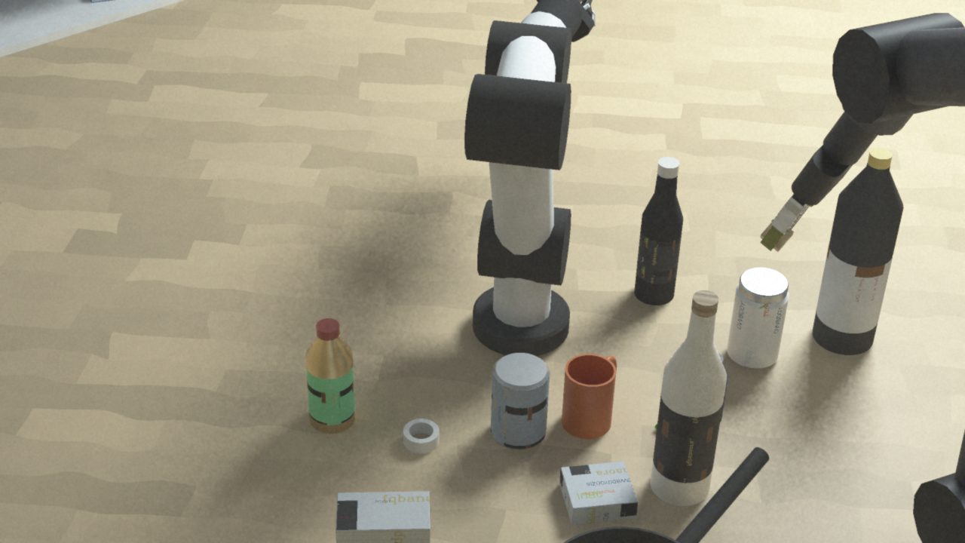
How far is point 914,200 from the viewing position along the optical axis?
247.8 cm

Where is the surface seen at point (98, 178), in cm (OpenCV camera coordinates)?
(-63.2, -15.3, 247.7)

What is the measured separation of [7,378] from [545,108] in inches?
33.42

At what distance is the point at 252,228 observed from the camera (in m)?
2.37

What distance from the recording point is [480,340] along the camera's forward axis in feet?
7.04

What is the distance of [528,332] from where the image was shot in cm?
211.9

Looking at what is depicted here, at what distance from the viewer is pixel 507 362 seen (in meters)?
1.95

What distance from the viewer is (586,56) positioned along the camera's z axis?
112.37 inches

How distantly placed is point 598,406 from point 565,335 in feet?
0.68

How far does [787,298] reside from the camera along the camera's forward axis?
81.38 inches

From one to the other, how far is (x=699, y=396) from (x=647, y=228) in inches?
16.90

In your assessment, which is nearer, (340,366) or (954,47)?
(954,47)

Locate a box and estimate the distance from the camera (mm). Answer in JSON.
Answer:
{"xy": [598, 492], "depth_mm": 1873}

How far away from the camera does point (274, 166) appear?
99.13 inches

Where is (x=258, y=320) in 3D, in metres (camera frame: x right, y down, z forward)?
(-0.324, 0.072, 2.182)

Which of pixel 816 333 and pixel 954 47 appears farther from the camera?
pixel 816 333

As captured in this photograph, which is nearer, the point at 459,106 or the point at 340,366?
the point at 340,366

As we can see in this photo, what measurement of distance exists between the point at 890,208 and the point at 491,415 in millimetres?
602
